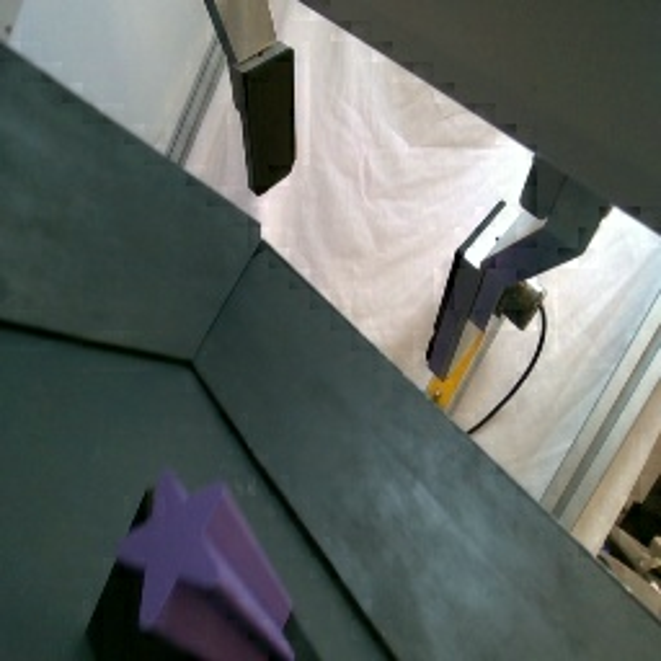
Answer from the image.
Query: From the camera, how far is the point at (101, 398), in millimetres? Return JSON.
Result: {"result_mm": 385}
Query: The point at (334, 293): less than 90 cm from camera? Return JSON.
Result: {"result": true}
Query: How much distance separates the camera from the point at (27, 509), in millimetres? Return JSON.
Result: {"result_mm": 255}
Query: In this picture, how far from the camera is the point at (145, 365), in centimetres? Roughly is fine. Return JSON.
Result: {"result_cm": 48}
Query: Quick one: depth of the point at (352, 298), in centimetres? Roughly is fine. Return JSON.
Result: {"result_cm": 70}
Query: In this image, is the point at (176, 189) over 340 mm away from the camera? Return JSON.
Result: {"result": true}
